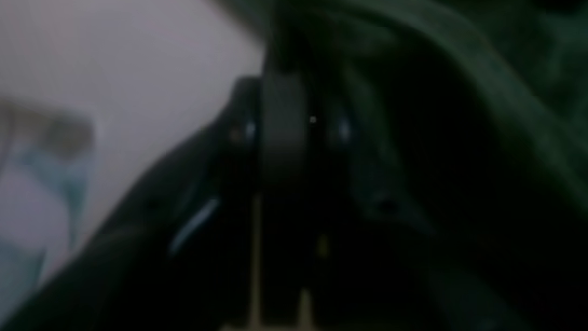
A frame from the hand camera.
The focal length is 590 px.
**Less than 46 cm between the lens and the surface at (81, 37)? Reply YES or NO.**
YES

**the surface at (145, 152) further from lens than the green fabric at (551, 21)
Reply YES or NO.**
YES

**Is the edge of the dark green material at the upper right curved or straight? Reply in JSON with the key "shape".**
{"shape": "curved"}

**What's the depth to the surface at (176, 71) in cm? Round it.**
23 cm

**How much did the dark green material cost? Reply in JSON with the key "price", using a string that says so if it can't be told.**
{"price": "can't tell from the photo"}

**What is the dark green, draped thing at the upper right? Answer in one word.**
Fabric

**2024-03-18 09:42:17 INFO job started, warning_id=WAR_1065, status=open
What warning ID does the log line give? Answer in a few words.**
WAR_1065

